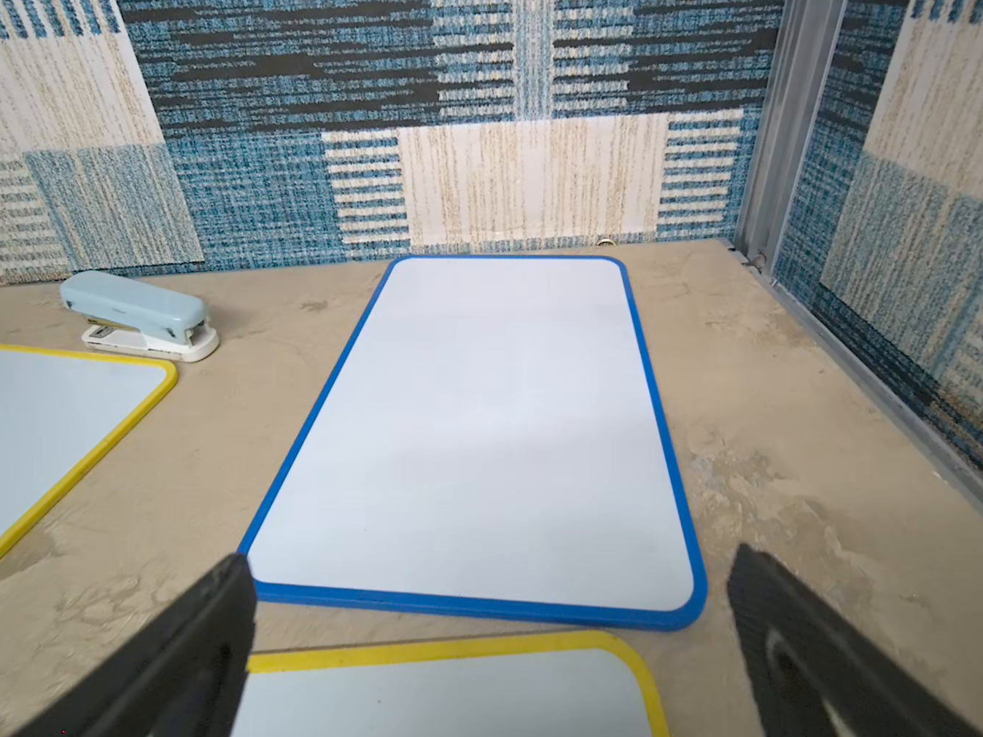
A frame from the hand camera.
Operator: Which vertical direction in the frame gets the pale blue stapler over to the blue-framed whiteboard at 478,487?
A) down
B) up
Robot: A
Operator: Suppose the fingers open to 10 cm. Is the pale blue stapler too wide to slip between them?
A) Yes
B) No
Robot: B
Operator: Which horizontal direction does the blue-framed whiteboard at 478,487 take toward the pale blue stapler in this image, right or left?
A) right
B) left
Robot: B
